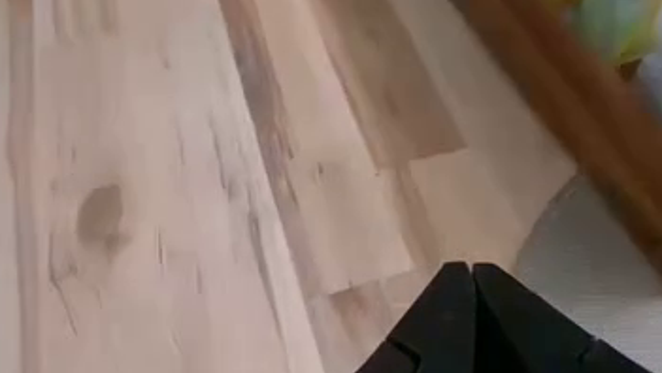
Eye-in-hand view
Check: pixel 542,204 nearer than 0.4 m to camera?
yes
Is pixel 132,240 at less than 0.31 m from the camera?
yes
Determine whether pixel 83,115 is positioned farther from the camera than pixel 180,8.
no
Guess how far pixel 178,355 is from the lens. Reply in plain English.
Roughly 0.216 m.
